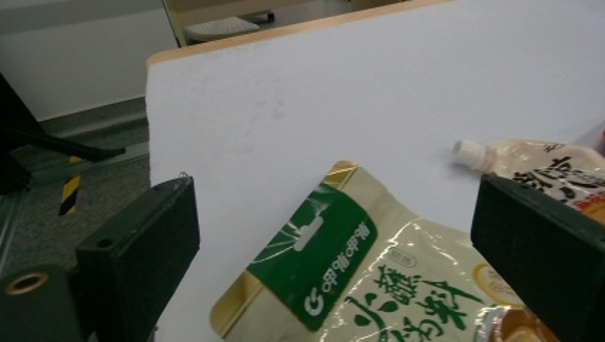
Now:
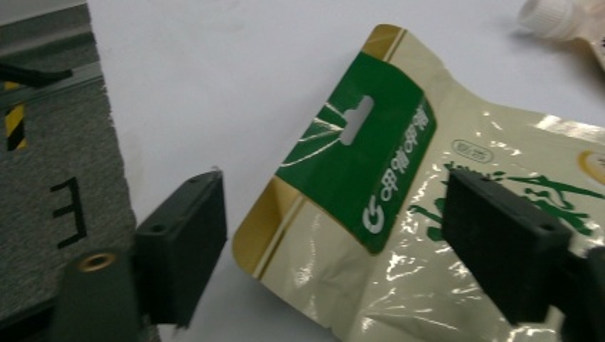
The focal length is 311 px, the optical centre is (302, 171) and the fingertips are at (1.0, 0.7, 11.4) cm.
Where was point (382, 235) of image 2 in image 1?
[321, 317]
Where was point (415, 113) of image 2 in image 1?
[357, 227]
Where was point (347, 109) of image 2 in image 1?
[302, 225]
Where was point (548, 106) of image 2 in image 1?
[466, 224]
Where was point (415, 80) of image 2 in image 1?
[360, 203]
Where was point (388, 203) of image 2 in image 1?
[328, 293]
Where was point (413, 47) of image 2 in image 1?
[363, 178]
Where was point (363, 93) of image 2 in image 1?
[316, 214]
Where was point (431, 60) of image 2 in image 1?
[377, 187]
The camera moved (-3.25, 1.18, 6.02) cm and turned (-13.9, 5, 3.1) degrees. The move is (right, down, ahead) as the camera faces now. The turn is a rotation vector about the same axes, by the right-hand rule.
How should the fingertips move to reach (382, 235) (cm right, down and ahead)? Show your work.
In image 1: (321, 317)
Lens distortion: small
Without the rotation = (321, 317) rotated by (13.9, -5, -3.1) degrees = (299, 232)
Disparity in x = 299 - 382 = -83 px
Pixels from centre = 299 - 302 = -3 px
Depth = (focal length × move right - pixels from centre × move ahead) / disparity = (311 × (-3.25) - (-3) × 6.02) / (-83) = (-1010.75 - (-18.06)) / (-83) = -992.69 / (-83) = 12.0 cm
Right of the camera = (x - centre x) × depth / focal length = (382 - 302) × 12.0 / 311 = 3.1 cm
Down from the camera = (y - centre y) × depth / focal length = (235 - 171) × 12.0 / 311 = 2.5 cm
Offset = (right, down, depth) - fingertips = (3.1, 2.5, 12.0) - (1.0, 0.7, 11.4) = (2.1, 1.8, 0.6) cm
Would closing now pinch that exact spot? no
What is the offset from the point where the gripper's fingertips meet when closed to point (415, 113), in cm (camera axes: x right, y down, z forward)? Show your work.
In image 1: (357, 227)
Lens distortion: small
Without the rotation = (357, 227) rotated by (13.9, -5, -3.1) degrees = (330, 148)
Disparity in x = 330 - 415 = -85 px
Pixels from centre = 330 - 302 = 28 px
Depth = (focal length × move right - pixels from centre × move ahead) / disparity = (311 × (-3.25) - 28 × 6.02) / (-85) = (-1010.75 - 168.56) / (-85) = -1179.31 / (-85) = 13.9 cm
Right of the camera = (x - centre x) × depth / focal length = (415 - 302) × 13.9 / 311 = 5.1 cm
Down from the camera = (y - centre y) × depth / focal length = (113 - 171) × 13.9 / 311 = -2.6 cm
Offset = (right, down, depth) - fingertips = (5.1, -2.6, 13.9) - (1.0, 0.7, 11.4) = (4.1, -3.3, 2.5) cm
Would closing now pinch that exact spot? no
